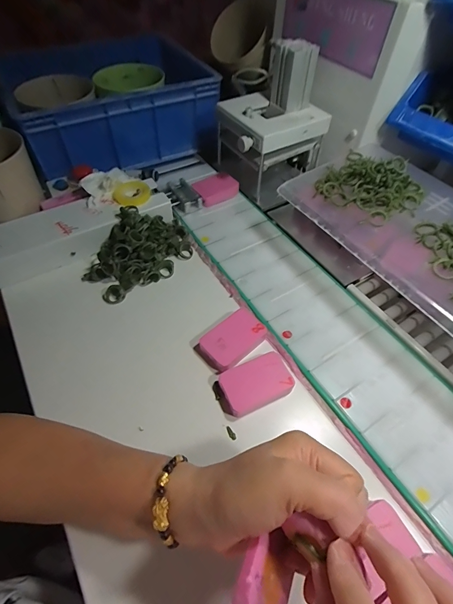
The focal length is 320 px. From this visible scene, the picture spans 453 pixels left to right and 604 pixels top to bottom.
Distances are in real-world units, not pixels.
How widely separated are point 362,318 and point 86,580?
369 millimetres

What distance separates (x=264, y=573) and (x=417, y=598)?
0.085 metres

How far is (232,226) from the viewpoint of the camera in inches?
19.50

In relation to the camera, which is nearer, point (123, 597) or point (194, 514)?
point (194, 514)

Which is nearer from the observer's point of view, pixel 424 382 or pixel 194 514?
pixel 194 514

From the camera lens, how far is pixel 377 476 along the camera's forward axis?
29.8 cm

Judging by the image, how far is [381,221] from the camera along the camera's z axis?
358mm

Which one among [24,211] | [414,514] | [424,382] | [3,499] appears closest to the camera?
[3,499]

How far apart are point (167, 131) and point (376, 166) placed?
1.199ft

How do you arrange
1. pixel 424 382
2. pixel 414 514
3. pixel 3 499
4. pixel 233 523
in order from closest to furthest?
pixel 233 523
pixel 3 499
pixel 414 514
pixel 424 382

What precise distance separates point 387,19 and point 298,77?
4.59 inches

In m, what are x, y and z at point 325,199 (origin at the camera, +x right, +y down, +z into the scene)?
(0.120, -0.123, 0.389)

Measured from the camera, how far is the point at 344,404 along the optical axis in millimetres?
330

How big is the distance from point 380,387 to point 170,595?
26.3 cm

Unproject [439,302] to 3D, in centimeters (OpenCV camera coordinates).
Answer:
(20.1, 0.0, 30.4)

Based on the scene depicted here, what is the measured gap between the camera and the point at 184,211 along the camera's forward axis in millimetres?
497

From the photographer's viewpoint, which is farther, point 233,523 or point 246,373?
point 246,373

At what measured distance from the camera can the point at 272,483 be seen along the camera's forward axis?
18.4 cm

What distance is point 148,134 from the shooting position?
1.823ft

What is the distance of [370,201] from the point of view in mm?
372

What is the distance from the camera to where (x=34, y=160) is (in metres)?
0.474

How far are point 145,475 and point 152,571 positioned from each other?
103mm

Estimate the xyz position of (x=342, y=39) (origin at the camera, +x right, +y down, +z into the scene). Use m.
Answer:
(0.161, -0.362, 0.446)
